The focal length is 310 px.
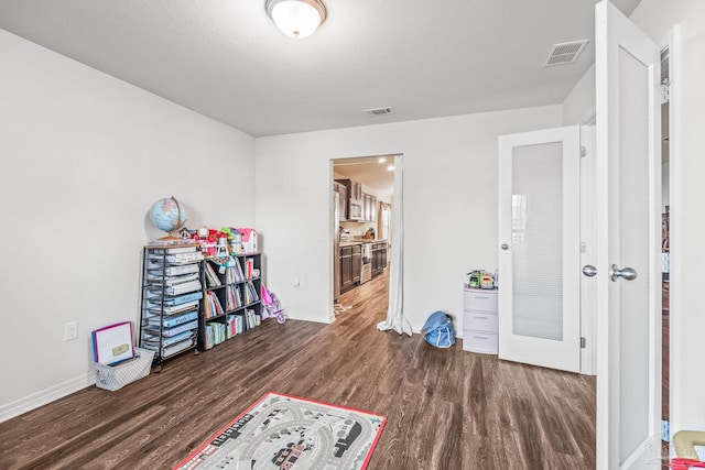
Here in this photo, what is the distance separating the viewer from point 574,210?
2551 millimetres

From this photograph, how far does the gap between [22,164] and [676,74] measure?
3762 mm

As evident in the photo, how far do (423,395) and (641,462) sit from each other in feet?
3.87

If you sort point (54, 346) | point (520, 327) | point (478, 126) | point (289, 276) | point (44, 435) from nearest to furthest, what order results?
point (44, 435)
point (54, 346)
point (520, 327)
point (478, 126)
point (289, 276)

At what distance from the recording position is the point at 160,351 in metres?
2.66

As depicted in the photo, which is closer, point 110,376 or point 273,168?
point 110,376

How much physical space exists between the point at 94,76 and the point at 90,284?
1.67 m

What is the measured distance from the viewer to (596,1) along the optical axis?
172cm

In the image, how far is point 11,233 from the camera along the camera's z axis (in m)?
2.03

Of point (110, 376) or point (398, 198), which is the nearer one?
point (110, 376)

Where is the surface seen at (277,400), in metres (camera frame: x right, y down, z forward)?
(-0.53, 1.16, 2.16)

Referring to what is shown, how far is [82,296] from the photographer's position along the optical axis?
7.86 ft

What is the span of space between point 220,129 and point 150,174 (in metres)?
1.15

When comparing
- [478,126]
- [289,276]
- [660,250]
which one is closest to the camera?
[660,250]

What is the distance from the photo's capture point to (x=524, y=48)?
2.18 metres

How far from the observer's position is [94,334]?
7.86ft

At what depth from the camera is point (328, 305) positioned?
3996 millimetres

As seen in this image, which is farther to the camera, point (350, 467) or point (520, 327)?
point (520, 327)

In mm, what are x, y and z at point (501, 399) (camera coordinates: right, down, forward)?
(1065, 1172, 2189)

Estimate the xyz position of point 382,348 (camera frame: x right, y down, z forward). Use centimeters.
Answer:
(31, 116, 314)

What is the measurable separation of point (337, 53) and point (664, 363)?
2829mm

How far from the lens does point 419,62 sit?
2.36 meters

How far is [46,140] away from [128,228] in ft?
2.75
